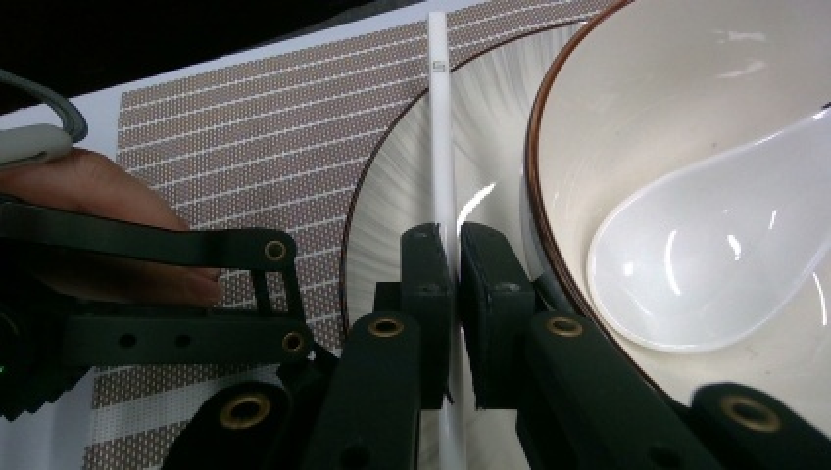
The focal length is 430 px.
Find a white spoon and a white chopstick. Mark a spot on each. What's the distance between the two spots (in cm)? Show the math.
White spoon: pixel (708, 249), depth ≈ 10.7 cm
White chopstick: pixel (439, 130), depth ≈ 12.5 cm
Offset across the image ≈ 7.5 cm
Depth offset = 12.5 − 10.7 = 1.8 cm
Distance = √(offset across the image² + depth offset²) = √(7.5² + 1.8²) = 7.7 cm
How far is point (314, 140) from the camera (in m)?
0.18
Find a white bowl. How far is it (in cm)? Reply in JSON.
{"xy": [683, 77], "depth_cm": 10.9}
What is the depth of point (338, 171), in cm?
17.6
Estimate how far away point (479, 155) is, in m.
0.15
